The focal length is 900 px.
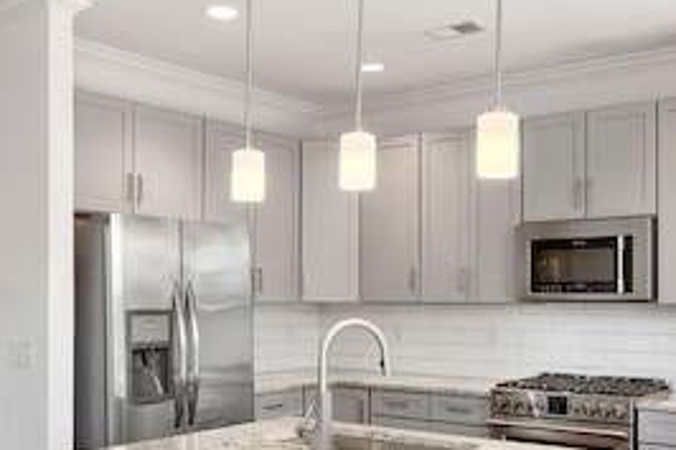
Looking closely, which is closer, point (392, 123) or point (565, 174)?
point (565, 174)

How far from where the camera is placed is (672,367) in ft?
15.6

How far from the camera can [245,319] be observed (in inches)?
182

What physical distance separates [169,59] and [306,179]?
48.4 inches

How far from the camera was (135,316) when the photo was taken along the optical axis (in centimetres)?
407

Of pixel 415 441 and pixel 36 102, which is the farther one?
pixel 36 102

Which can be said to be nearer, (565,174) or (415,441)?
(415,441)

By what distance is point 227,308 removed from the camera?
4.52m

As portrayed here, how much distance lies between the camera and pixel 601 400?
4272 millimetres

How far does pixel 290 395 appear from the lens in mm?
5181

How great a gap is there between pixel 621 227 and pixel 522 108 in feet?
3.64

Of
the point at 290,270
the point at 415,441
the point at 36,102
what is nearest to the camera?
the point at 415,441

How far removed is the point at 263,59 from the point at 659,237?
7.59ft

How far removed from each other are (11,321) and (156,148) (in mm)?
1319

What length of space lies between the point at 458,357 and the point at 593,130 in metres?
1.66

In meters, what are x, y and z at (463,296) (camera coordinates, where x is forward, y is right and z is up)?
(5.24, 0.73, -0.42)

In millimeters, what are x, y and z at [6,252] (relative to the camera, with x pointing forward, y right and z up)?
(4077, -1497, -133)

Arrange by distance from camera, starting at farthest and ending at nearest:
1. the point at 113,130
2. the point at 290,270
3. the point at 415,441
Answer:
the point at 290,270 > the point at 113,130 > the point at 415,441

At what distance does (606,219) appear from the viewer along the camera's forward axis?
185 inches

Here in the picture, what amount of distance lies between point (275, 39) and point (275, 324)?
2.11 metres

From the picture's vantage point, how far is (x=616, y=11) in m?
4.20

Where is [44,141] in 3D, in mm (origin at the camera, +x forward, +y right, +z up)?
(3919, -1259, 351)

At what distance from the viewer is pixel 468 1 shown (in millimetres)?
4102
